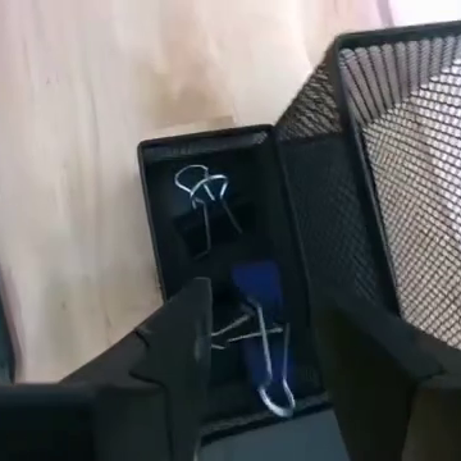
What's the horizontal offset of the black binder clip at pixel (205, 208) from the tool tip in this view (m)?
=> 0.022 left
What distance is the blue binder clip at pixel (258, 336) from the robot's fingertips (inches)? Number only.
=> 3.1
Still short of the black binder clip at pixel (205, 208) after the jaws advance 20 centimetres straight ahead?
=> No.
